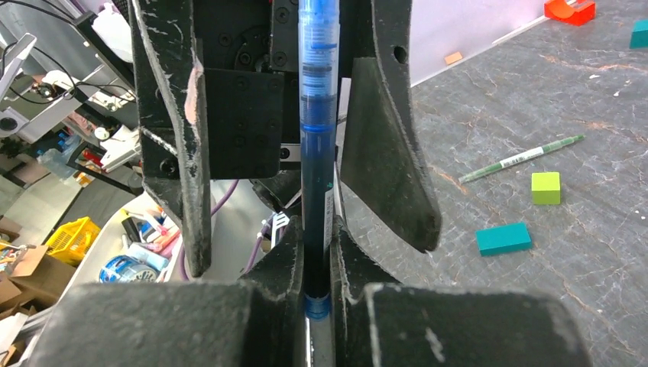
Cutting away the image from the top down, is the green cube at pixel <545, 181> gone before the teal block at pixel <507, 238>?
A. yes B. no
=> A
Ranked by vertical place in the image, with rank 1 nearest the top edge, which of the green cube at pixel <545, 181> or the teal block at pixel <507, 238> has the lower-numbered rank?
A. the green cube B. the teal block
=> A
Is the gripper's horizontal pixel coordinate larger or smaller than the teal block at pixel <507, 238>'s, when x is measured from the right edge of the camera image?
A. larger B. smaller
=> A
